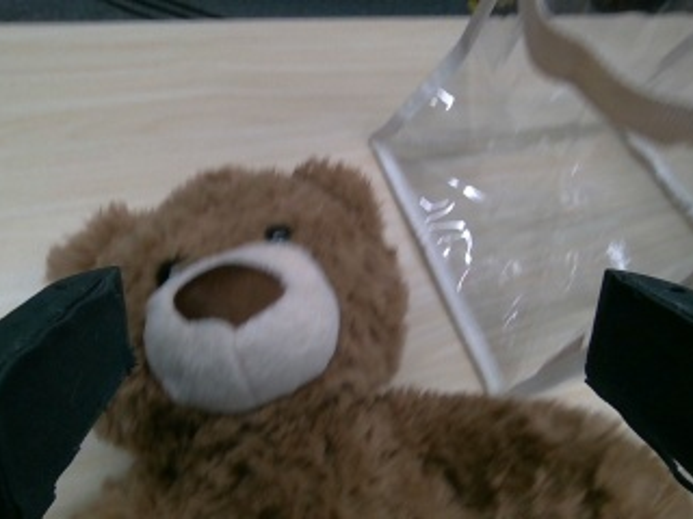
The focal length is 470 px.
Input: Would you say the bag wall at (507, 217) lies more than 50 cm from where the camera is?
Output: No
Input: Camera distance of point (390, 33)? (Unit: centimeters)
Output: That's 43.1 cm.
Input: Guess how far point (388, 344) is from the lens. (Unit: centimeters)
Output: Roughly 18.6 cm from the viewpoint.
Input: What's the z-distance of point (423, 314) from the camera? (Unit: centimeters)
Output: Roughly 29.5 cm.
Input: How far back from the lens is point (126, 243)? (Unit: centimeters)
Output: 17.3 cm from the camera.
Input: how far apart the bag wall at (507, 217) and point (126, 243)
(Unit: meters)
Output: The distance is about 0.271 m.
